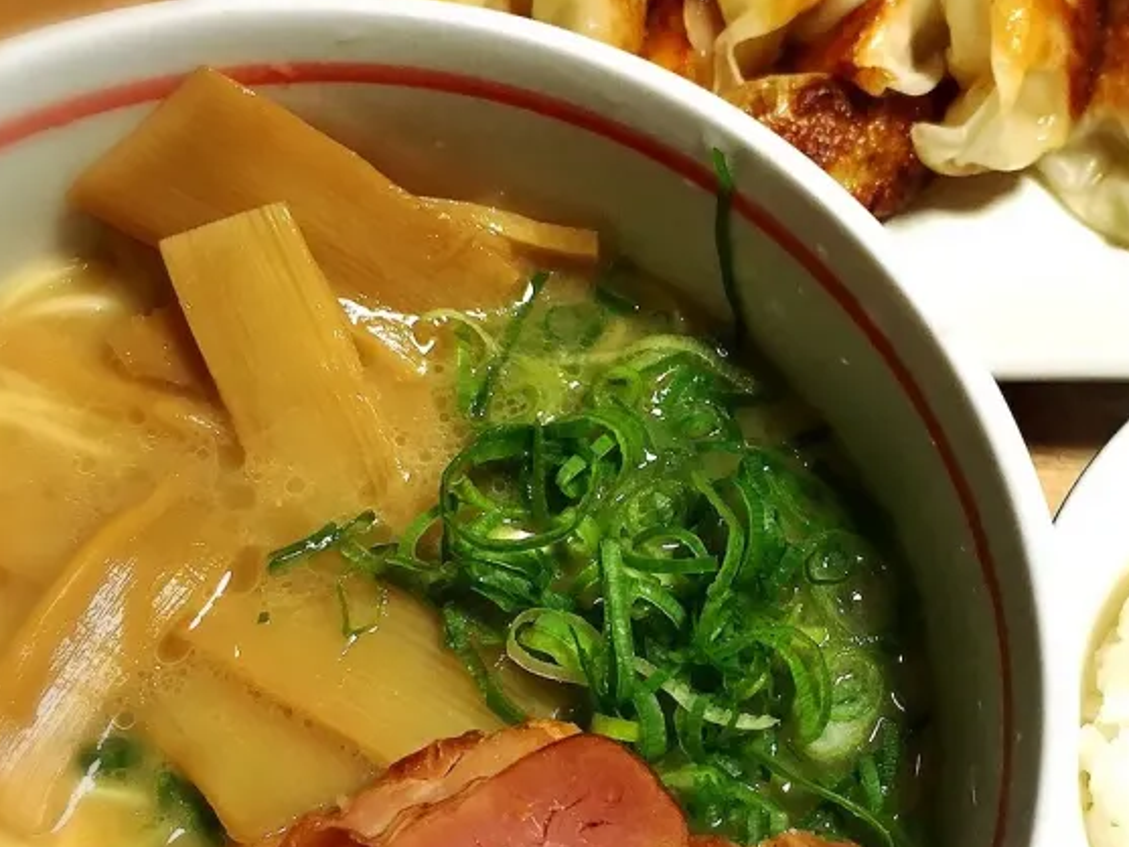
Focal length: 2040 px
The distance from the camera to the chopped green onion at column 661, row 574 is 25cm.
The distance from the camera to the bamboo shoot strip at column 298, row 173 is 25cm.
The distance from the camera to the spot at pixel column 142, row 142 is 24cm.
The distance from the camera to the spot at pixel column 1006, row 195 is 37cm.
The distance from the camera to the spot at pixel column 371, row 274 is 26cm.
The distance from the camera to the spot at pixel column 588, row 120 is 25cm.
